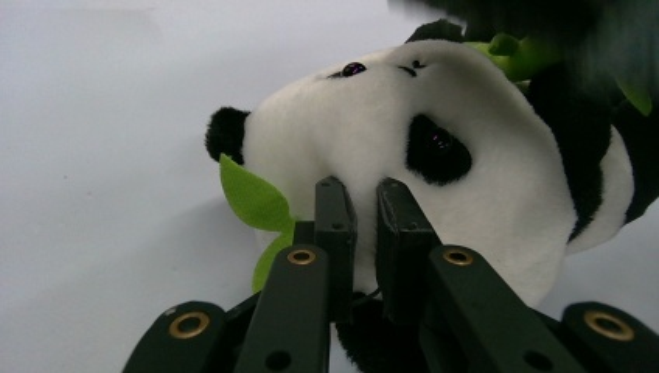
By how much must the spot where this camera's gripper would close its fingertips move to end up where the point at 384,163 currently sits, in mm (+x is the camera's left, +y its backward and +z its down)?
(-9, -1, -15)

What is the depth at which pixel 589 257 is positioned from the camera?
26.9 centimetres

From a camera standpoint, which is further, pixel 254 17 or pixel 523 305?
pixel 254 17

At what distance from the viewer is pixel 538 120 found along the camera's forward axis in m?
0.129

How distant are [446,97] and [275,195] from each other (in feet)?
0.259

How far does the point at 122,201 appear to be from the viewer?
0.171 metres

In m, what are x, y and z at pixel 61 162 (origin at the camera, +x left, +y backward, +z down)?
(0.138, -0.172, -0.013)

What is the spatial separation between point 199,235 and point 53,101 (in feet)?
0.389

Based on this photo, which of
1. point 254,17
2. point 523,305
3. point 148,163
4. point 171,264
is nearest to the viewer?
point 523,305

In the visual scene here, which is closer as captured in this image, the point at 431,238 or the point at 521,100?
the point at 431,238

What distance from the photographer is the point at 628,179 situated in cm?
13.5

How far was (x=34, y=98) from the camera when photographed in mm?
189

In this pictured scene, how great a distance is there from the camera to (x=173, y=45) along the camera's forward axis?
25.4 cm

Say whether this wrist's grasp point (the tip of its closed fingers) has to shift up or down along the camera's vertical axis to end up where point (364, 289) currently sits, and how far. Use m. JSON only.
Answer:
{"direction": "down", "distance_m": 0.028}

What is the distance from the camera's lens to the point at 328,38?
339mm

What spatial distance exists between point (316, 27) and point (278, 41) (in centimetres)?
5.9

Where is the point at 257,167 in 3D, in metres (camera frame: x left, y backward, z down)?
(0.033, -0.155, -0.009)

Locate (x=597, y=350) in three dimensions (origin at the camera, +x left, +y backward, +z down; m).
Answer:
(-0.041, -0.051, 0.025)

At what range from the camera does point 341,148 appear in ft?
0.423

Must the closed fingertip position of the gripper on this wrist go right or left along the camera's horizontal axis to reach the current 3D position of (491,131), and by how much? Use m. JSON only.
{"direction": "right", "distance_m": 0.053}

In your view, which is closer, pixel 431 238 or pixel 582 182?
pixel 431 238

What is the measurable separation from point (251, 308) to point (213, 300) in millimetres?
101

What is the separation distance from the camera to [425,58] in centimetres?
13.2

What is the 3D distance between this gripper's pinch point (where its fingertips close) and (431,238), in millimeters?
40

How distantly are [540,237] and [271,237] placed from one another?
0.377ft

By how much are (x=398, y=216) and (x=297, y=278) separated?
31 mm

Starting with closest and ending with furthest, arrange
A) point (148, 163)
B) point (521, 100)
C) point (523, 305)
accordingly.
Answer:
1. point (523, 305)
2. point (521, 100)
3. point (148, 163)
